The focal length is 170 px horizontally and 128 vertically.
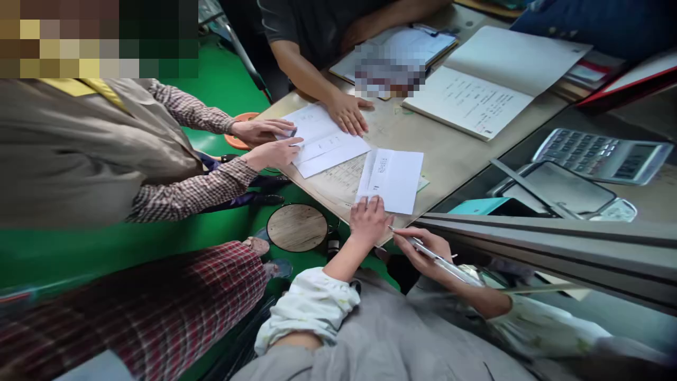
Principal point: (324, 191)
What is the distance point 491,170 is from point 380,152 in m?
0.274

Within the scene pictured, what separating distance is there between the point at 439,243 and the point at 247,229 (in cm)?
126.2

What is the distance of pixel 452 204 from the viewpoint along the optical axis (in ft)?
1.360

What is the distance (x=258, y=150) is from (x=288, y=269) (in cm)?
107.1

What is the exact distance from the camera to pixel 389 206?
415 mm

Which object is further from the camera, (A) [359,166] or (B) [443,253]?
(A) [359,166]

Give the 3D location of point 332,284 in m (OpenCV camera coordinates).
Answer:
(0.015, 0.222, 0.300)

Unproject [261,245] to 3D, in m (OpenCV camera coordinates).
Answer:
(-0.406, 0.464, 1.084)

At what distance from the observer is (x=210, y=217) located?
1269 millimetres

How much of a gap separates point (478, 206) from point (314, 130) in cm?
45.8

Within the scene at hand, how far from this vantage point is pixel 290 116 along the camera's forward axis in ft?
1.635

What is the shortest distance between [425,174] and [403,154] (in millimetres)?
89

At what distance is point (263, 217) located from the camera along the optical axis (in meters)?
1.182

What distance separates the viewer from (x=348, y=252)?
1.109 ft

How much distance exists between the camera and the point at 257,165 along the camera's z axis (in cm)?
40.3

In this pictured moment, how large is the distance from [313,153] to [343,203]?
20.3 cm

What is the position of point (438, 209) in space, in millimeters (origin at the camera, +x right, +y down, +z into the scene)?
(286, 64, 417)

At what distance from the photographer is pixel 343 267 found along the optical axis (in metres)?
0.321

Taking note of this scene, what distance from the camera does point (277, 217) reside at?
75.7cm
